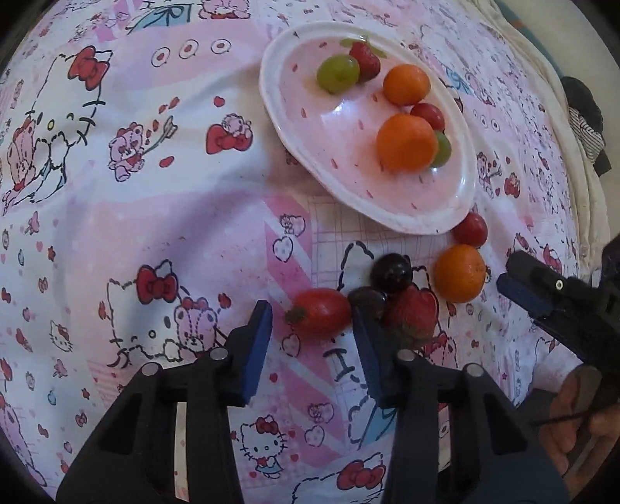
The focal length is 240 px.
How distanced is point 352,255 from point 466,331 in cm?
12.5

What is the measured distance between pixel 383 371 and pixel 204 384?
56 mm

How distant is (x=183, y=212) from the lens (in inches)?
3.87

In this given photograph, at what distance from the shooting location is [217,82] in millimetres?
115

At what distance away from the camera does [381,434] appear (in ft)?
0.377

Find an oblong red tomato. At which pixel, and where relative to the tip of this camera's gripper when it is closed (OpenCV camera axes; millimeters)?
[320,311], offset (5, -4, -17)

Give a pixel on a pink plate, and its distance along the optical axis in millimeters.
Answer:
[271, 78], 115 millimeters

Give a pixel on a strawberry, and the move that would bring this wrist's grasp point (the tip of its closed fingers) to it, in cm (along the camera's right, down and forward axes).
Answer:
[412, 313], offset (5.9, 0.3, -0.4)

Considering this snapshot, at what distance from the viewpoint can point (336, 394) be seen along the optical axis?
11.3 cm

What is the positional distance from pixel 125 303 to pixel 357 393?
13.0 cm

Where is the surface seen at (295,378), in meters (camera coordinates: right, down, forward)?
(-0.009, 0.071, 0.117)

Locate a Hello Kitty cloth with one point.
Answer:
(154,194)

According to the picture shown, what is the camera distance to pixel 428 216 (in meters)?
0.150

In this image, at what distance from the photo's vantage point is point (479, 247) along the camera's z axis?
16.8 cm

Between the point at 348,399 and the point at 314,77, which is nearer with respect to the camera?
the point at 348,399

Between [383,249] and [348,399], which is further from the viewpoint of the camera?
[383,249]

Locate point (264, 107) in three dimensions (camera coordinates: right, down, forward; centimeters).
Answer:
(-2.8, -8.4, 12.2)

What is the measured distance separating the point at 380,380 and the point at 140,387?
0.078 m

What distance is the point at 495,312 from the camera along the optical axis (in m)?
0.176

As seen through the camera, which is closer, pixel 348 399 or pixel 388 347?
pixel 388 347

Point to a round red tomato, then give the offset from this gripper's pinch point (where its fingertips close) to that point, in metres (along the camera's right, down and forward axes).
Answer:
(471,228), offset (0.127, -0.051, 0.029)

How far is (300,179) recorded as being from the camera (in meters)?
0.133
